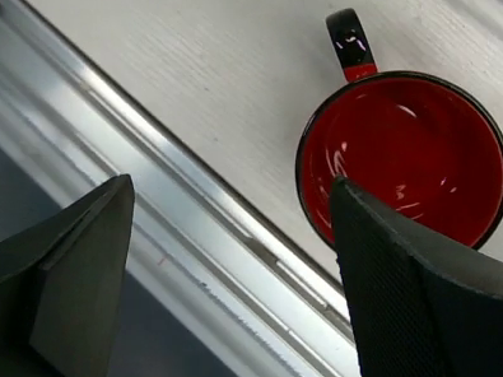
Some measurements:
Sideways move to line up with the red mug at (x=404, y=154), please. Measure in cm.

9.8 right

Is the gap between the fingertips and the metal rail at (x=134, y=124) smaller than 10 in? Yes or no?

yes

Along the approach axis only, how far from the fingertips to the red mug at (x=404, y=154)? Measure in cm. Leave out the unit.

8.4

